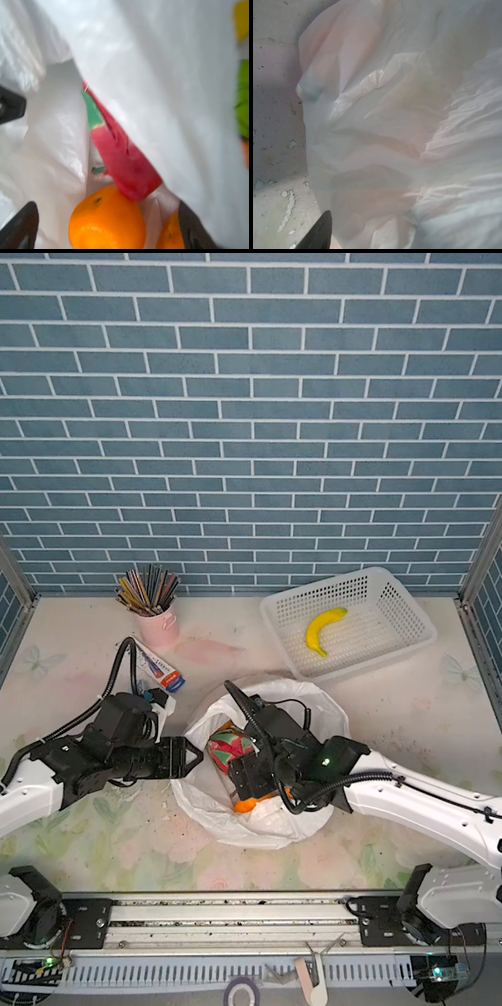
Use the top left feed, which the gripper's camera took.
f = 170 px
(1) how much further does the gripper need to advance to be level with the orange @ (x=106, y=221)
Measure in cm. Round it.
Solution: 3 centimetres.
